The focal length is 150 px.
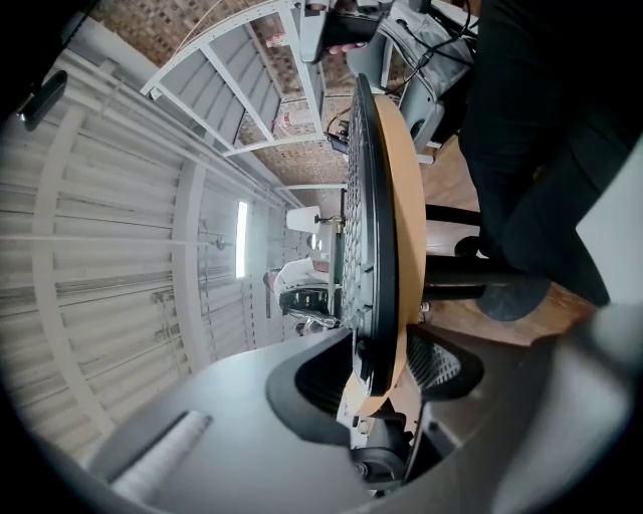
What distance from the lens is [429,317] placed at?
900mm
